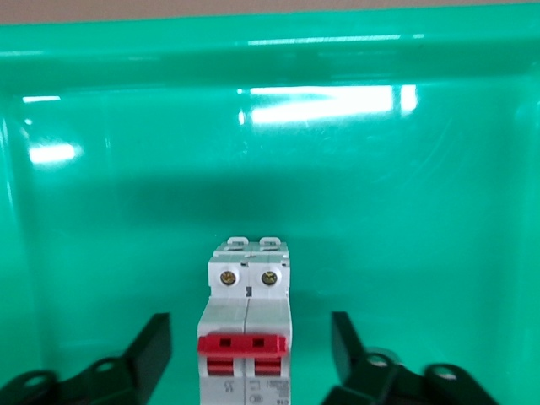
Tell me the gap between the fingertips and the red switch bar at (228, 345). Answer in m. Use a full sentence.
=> Measured from the fingertips, the red switch bar at (228, 345) is 0.042 metres away.
